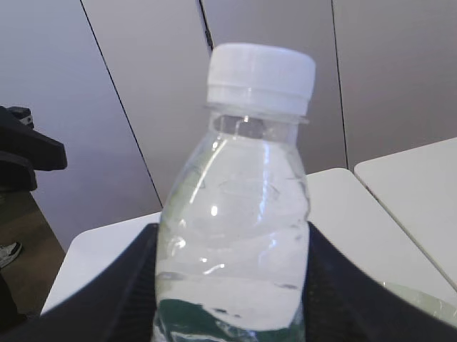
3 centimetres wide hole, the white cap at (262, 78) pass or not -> Yes.
